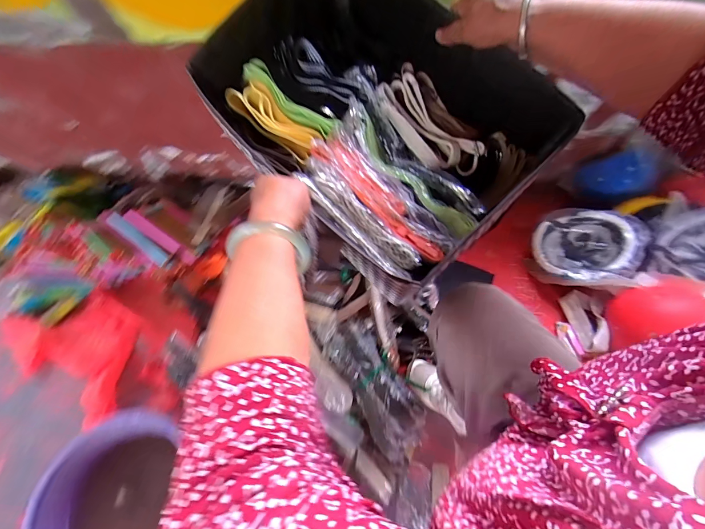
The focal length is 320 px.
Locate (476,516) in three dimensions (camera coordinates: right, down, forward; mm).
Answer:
(81, 163, 206)

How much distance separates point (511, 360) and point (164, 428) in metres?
0.731

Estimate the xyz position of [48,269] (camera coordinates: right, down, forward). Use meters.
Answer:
(-0.841, 0.013, 0.880)

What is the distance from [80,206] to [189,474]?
1358mm

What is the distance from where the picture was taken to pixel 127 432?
2.239 ft

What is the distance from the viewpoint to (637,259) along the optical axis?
83.0 cm

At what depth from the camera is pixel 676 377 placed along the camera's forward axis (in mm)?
191

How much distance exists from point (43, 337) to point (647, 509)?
122.0 cm

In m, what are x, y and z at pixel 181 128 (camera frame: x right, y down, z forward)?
(-0.582, -0.464, 1.082)

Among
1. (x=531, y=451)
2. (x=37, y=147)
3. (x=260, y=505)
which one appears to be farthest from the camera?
(x=37, y=147)

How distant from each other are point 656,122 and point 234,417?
459 mm

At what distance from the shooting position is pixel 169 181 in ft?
3.807

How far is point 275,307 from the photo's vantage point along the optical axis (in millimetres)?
242

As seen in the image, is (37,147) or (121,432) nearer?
(121,432)

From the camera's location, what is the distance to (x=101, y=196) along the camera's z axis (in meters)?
1.177

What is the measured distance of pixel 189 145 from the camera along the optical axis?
45.01 inches

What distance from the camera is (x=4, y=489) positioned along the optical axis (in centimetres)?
70.4

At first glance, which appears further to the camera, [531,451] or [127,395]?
[127,395]

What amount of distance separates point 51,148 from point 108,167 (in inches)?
7.06

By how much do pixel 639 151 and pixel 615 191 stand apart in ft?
0.391

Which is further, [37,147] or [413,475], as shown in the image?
[37,147]

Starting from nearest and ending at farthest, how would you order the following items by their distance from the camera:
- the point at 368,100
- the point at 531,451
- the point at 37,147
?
the point at 531,451, the point at 368,100, the point at 37,147

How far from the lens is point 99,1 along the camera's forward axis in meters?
0.808
